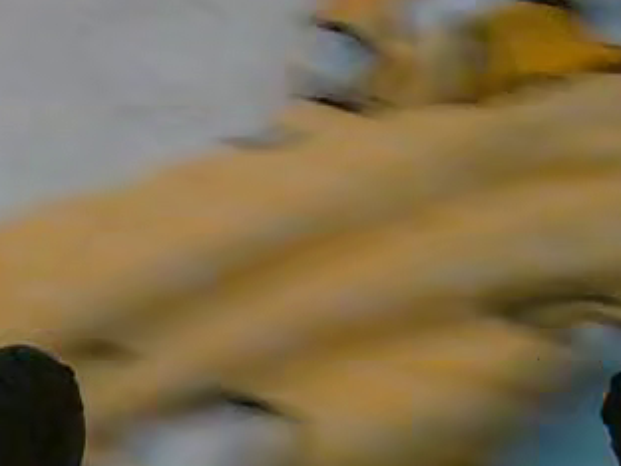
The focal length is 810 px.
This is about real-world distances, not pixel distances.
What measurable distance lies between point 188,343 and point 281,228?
49 millimetres

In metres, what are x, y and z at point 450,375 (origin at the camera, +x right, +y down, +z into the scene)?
(0.036, 0.036, 0.205)

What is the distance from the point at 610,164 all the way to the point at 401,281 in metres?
0.094

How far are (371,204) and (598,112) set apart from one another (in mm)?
98

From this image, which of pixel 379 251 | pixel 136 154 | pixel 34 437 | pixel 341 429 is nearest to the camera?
pixel 34 437

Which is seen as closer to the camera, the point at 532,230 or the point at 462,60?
the point at 532,230

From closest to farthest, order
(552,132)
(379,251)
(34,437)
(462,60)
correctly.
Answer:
(34,437) → (379,251) → (552,132) → (462,60)

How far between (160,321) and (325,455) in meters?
0.073

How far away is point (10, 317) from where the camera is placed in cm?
24.7

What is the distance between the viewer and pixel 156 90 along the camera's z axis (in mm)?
505

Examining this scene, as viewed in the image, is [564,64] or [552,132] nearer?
[552,132]

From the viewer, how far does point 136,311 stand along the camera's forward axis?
244 millimetres

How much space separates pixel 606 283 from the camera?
24.1cm

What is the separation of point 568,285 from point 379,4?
0.208 meters

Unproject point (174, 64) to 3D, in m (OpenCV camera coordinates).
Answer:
(-0.089, -0.108, 0.537)

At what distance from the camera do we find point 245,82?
0.495m

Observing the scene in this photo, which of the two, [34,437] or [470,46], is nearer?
[34,437]

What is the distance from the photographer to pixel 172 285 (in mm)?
246

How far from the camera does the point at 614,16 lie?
0.375 m

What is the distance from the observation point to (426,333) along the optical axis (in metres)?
0.217

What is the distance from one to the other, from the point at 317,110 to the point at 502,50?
0.272ft

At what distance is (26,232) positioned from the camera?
0.300 m

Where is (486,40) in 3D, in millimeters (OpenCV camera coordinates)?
(73, -79, 348)
